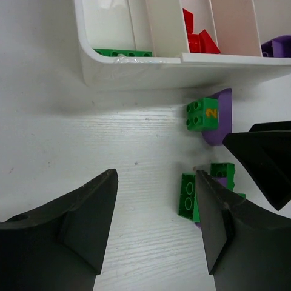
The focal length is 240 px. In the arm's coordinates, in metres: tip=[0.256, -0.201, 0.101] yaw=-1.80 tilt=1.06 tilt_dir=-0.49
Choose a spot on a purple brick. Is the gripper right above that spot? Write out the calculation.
Purple brick: pixel (280, 46)
Spot straight below the gripper: (122, 175)
Gap right in the image ≈ 0.165 m
Gap up in the image ≈ 0.145 m
Image right, in the arm's axes = (cos(yaw), sin(yaw)) = (cos(-1.80), sin(-1.80)) = (-0.227, -0.974)
Image up, in the arm's axes = (-sin(yaw), cos(yaw)) = (0.974, -0.227)
Move = gap right × image right + gap up × image up = 0.165 × (-0.227, -0.974) + 0.145 × (0.974, -0.227) = (0.104, -0.194) m
New position = tip + move = (0.256, -0.201) + (0.104, -0.194) = (0.360, -0.395) m
Length of the move = √(0.104² + (-0.194)²) = 0.220 m
Lined up (within 0.02 m)? 0.220 ≥ 0.02, so no
